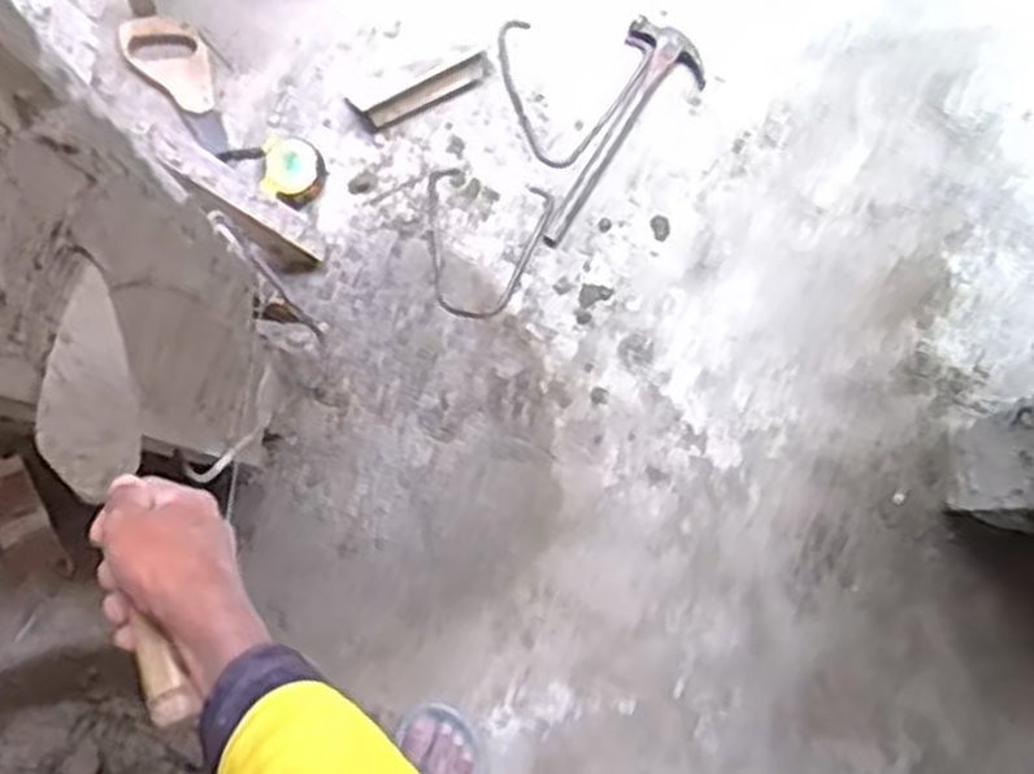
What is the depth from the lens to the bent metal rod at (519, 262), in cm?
133.2
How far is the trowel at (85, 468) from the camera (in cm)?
60.1
